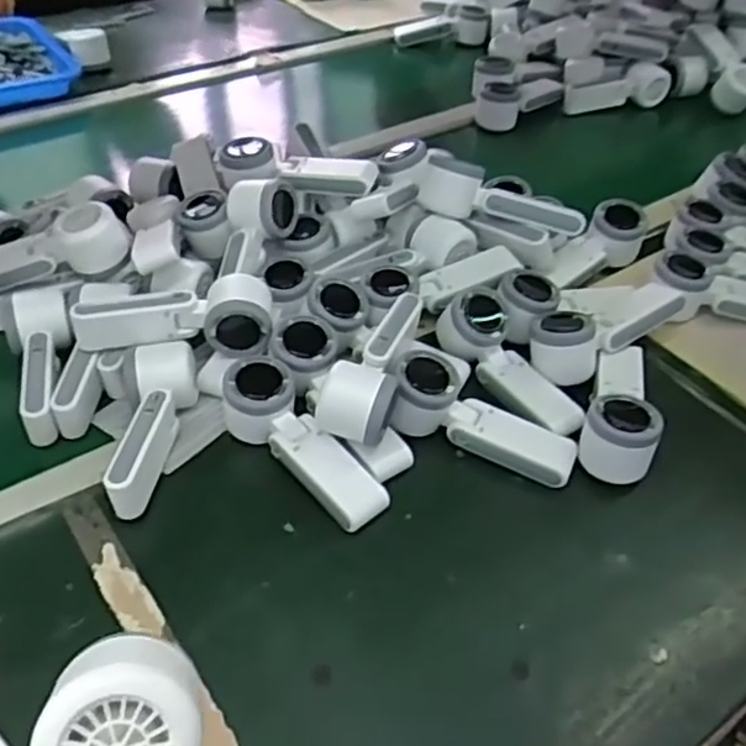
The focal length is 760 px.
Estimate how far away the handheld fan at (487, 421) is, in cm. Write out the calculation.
Edge pixels: (398, 383), (576, 449)
True size ≈ 15.9 cm
Apparent size = sqrt((576 - 398)^2 + (449 - 383)^2) = 190 px
Depth = focal length * true size / apparent size = 760 * 15.9 / 190 = 63.6 cm
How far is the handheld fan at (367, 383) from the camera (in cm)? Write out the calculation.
Edge pixels: (407, 292), (359, 444)
True size ≈ 13.5 cm
Apparent size = sqrt((407 - 359)^2 + (444 - 292)^2) = 159 px
Depth = focal length * true size / apparent size = 760 * 13.5 / 159 = 64.5 cm
